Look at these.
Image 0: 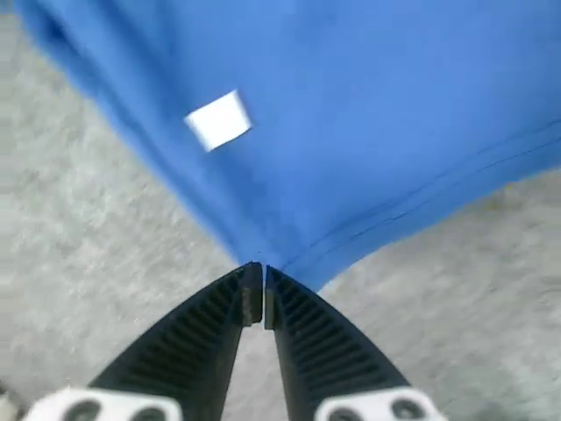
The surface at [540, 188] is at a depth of 0.166 metres.
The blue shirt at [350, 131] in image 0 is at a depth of 0.155 metres.
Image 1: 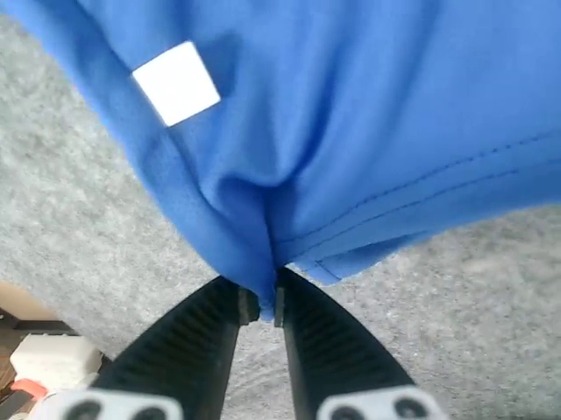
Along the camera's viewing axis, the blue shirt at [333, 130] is 0.105 metres out.
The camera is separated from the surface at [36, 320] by 0.244 metres.
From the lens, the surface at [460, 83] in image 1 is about 0.093 metres away.
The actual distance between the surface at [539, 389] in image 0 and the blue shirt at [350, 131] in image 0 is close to 0.180 metres.
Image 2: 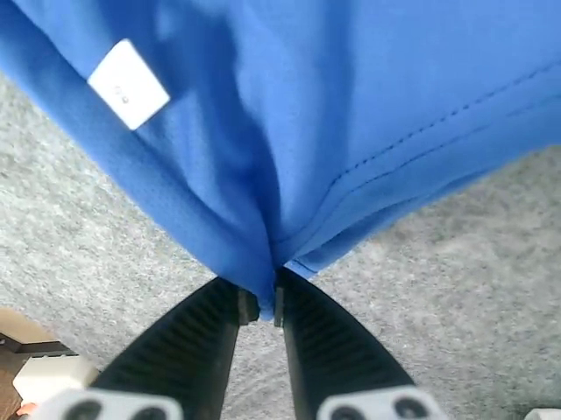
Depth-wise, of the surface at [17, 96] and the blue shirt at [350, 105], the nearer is the blue shirt at [350, 105].
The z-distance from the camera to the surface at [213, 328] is 0.102 metres.
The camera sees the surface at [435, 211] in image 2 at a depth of 0.120 metres.
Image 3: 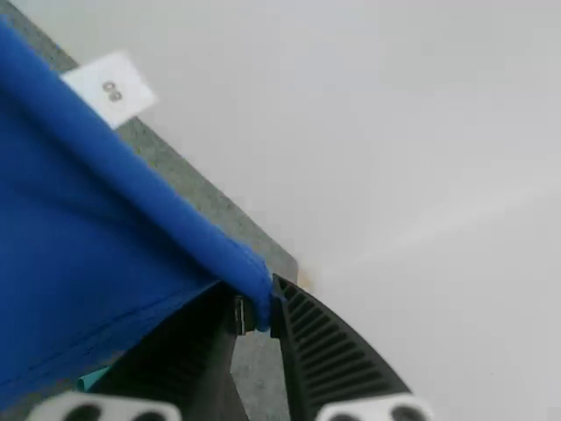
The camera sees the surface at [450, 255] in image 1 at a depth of 0.129 metres.
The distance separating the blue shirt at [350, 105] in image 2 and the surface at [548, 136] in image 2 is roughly 0.047 metres.
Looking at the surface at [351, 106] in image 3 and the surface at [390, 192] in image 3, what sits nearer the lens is the surface at [351, 106] in image 3.
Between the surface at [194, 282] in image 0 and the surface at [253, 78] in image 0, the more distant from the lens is the surface at [194, 282] in image 0.
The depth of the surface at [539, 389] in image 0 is 0.214 metres.
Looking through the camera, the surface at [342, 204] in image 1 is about 0.114 metres away.
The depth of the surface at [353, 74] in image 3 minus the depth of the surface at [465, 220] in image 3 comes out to -0.125 metres.
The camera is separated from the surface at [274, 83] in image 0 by 0.148 metres.
